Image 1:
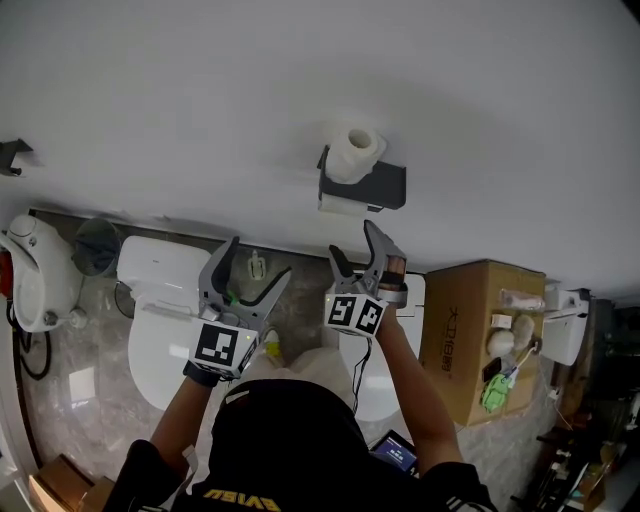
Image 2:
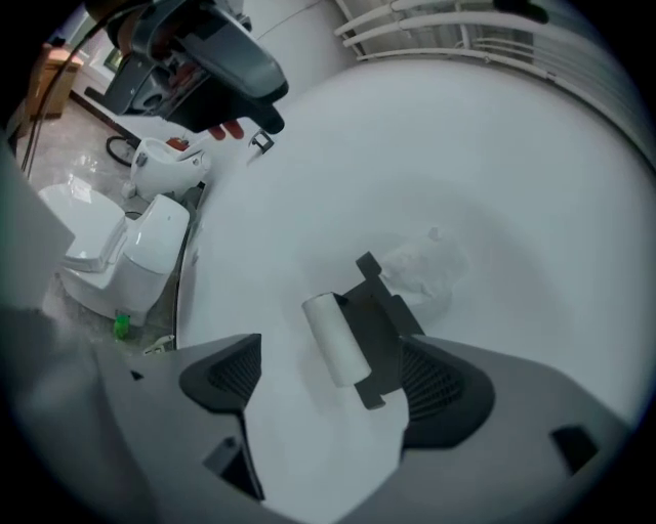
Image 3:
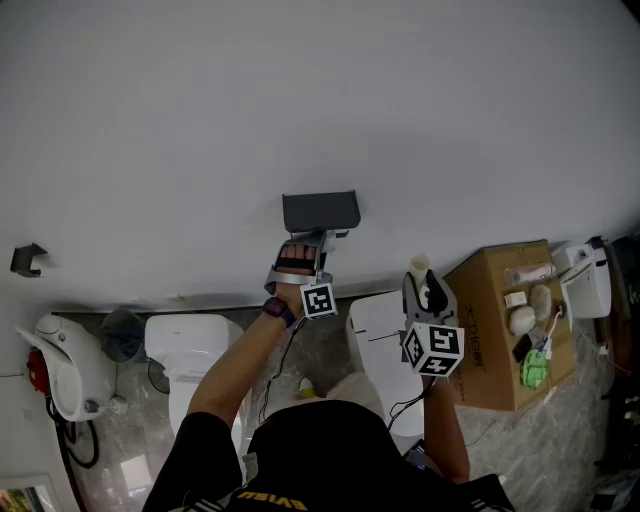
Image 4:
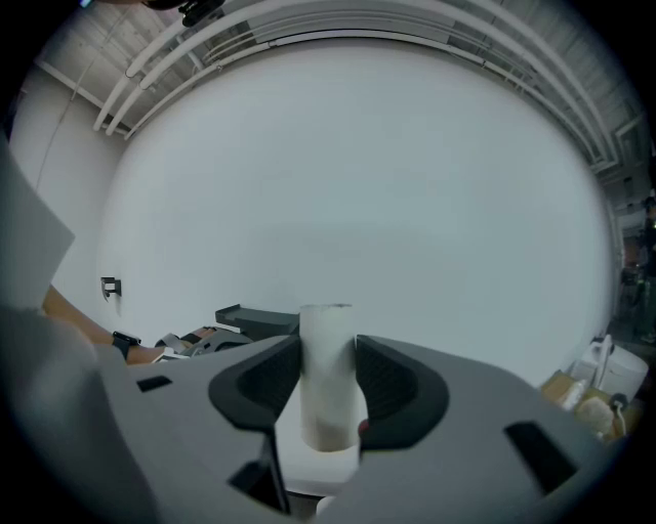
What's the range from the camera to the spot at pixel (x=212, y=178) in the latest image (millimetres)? 388
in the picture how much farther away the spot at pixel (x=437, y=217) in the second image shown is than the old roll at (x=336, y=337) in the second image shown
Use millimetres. 69
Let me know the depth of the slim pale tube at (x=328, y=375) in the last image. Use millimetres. 95
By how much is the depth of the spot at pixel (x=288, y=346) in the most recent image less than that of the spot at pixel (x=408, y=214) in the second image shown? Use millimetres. 150
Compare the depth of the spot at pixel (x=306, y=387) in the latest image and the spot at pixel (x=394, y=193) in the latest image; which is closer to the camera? spot at pixel (x=306, y=387) in the latest image
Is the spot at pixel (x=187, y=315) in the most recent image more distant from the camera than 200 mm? yes
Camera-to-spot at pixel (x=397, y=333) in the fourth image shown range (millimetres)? 305
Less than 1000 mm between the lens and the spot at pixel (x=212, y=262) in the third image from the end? yes
